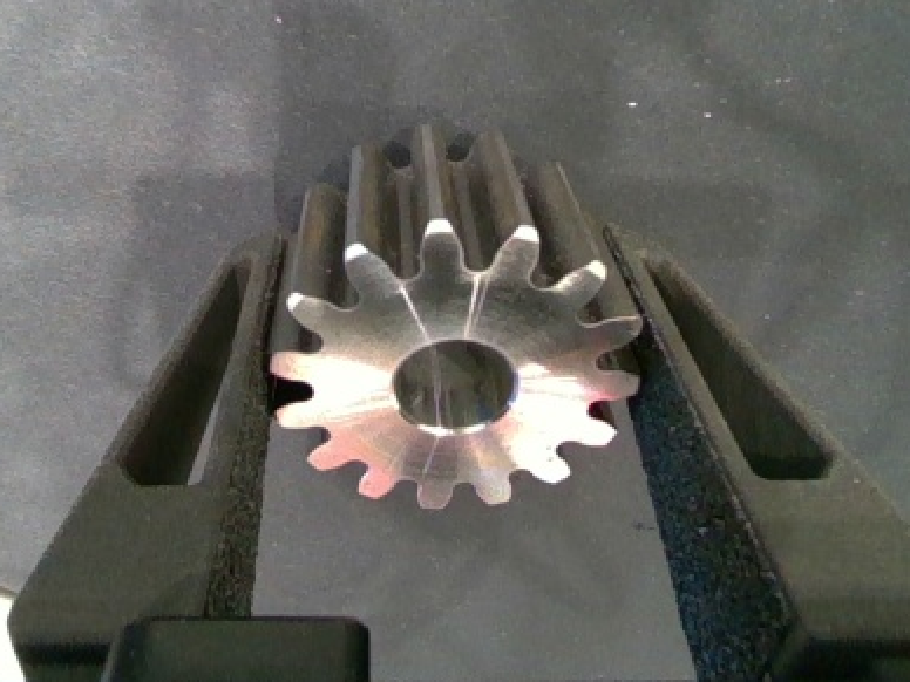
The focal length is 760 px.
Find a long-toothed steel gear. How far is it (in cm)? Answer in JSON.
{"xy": [460, 371], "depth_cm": 10.8}
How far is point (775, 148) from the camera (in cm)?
12.1
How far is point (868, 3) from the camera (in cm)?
10.8
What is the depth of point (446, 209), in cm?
9.3
